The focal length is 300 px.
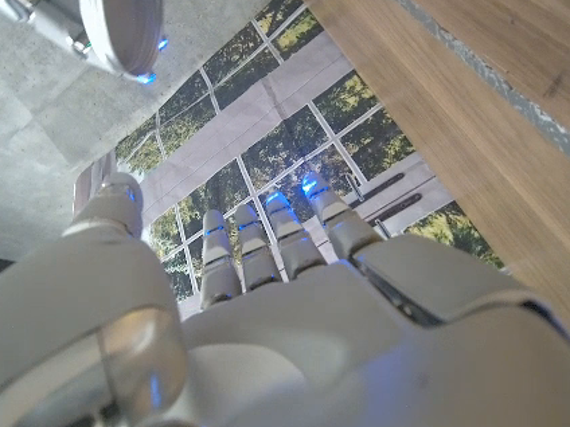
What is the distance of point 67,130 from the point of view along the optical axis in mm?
884

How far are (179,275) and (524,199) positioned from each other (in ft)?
1.902

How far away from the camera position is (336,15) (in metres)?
0.563

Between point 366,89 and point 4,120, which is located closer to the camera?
point 366,89

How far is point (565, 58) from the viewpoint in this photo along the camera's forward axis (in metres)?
0.196

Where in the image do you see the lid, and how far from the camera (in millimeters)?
[121, 18], 193 millimeters

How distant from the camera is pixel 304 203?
1.903 ft

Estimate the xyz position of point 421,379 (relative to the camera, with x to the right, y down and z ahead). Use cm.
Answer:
(2.3, 2.7, 5.5)

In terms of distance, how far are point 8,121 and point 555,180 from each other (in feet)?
3.867

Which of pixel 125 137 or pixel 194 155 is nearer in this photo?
pixel 194 155

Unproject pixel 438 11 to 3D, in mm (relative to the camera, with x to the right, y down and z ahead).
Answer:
(134, -165, 282)

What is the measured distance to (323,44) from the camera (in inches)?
27.67

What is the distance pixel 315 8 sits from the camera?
691mm

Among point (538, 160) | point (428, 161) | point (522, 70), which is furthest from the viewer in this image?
point (428, 161)

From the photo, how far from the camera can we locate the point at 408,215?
0.504 m

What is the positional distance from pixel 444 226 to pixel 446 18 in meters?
0.285

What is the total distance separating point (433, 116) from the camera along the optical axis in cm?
40.2

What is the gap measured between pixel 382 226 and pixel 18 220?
1.323m
